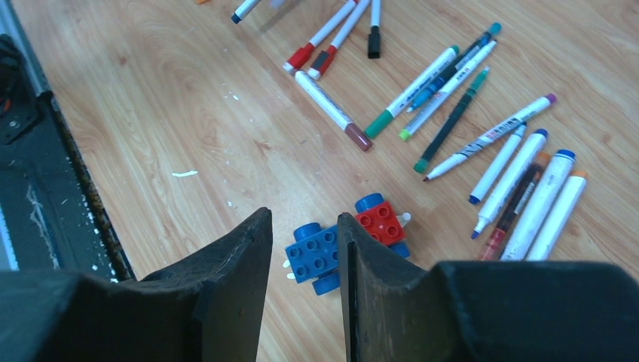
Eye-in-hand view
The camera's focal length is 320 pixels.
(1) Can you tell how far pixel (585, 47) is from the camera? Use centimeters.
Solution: Looks like 29 cm.
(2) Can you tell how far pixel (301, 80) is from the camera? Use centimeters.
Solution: 35 cm or so.
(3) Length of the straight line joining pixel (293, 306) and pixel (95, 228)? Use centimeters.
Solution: Somewhere around 27 cm.
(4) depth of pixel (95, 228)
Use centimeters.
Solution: Somewhere near 39 cm.
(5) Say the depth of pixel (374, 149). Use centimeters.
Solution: 32 cm, roughly.
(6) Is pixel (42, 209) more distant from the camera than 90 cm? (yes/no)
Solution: no
